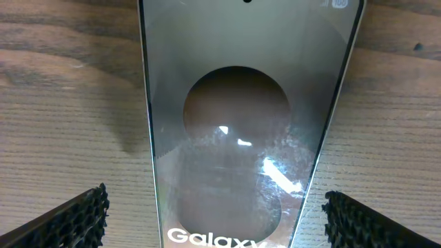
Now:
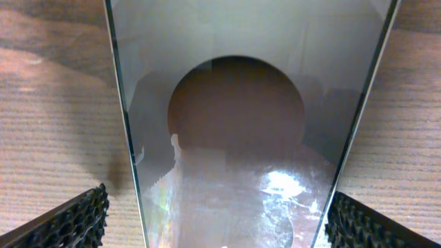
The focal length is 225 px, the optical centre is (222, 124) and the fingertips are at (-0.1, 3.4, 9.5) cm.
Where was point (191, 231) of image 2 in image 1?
[197, 207]
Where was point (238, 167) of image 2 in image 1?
[237, 153]
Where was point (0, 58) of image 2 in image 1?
[49, 63]
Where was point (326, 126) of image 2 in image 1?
[307, 121]
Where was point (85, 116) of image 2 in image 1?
[114, 110]
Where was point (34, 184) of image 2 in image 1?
[66, 167]
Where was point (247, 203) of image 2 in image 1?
[244, 183]
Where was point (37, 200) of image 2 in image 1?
[67, 180]
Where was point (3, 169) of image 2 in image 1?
[41, 154]
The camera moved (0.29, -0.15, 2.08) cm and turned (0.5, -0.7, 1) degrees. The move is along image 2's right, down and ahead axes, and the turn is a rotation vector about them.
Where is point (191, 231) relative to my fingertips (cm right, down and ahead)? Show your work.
Same point in image 1: (197, 207)
Lens distortion: small
Corrected for the turn = (197, 207) rotated by (-0.5, 0.7, -1) degrees = (201, 210)
Shift in y = 210 - 231 = -21 px
Pixels from centre = 210 - 124 = 86 px
Depth = (focal length * move down - pixels from centre * move ahead) / shift = (225 * (-0.15) - 86 * 2.08) / (-21) = (-33.75 - 178.88) / (-21) = -212.63 / (-21) = 10.1 cm
Right of the camera = (x - centre x) * depth / focal length = (191 - 222) * 10.1 / 225 = -1.4 cm
Down from the camera = (y - centre y) * depth / focal length = (231 - 124) * 10.1 / 225 = 4.8 cm
From the fingertips = (right, down, depth) - fingertips = (-1.4, 4.8, 10.1) - (-0.1, 3.4, 9.5) = (-1.3, 1.4, 0.6) cm
Would closing now pinch that exact spot? maybe
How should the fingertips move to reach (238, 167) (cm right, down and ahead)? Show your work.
Same point in image 1: (237, 153)
Lens distortion: small
Corrected for the turn = (237, 153) rotated by (-0.5, 0.7, -1) degrees = (240, 155)
Shift in y = 155 - 167 = -12 px
Pixels from centre = 155 - 124 = 31 px
Depth = (focal length * move down - pixels from centre * move ahead) / shift = (225 * (-0.15) - 31 * 2.08) / (-12) = (-33.75 - 64.48) / (-12) = -98.23 / (-12) = 8.2 cm
Right of the camera = (x - centre x) * depth / focal length = (238 - 222) * 8.2 / 225 = 0.6 cm
Down from the camera = (y - centre y) * depth / focal length = (167 - 124) * 8.2 / 225 = 1.6 cm
From the fingertips = (right, down, depth) - fingertips = (0.6, 1.6, 8.2) - (-0.1, 3.4, 9.5) = (0.7, -1.8, -1.3) cm
Would closing now pinch that exact spot? no
